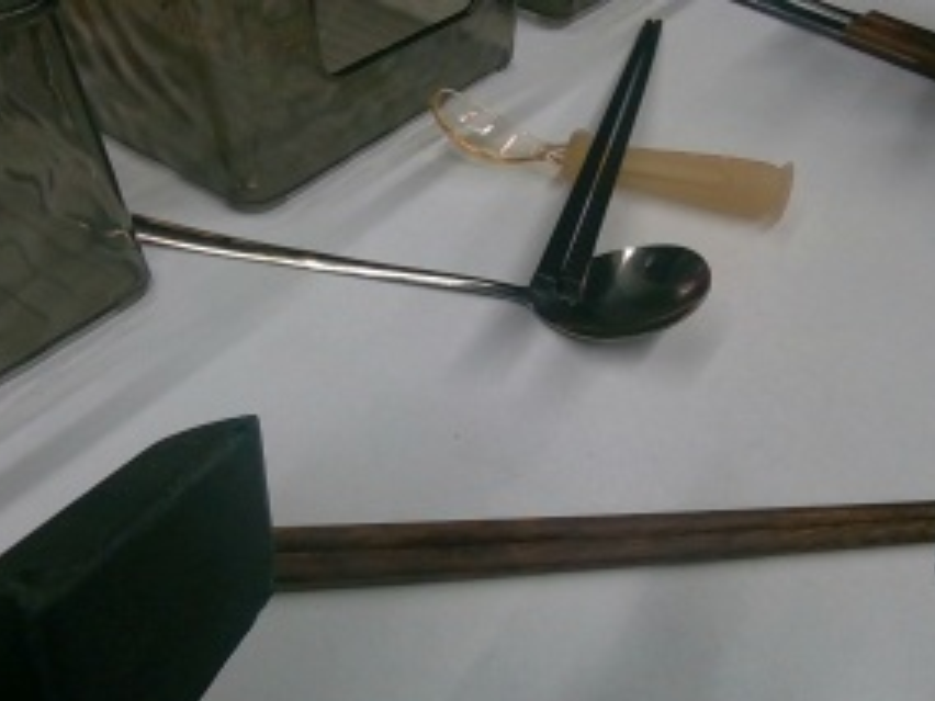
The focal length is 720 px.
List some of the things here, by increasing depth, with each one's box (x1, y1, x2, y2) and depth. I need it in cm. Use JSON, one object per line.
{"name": "black chopsticks", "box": [530, 20, 662, 303], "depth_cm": 18.1}
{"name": "metal spoon", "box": [132, 214, 711, 342], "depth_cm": 19.6}
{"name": "translucent gray plastic bin", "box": [63, 0, 517, 211], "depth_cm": 19.8}
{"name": "beige handled utensil", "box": [431, 89, 793, 224], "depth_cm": 24.3}

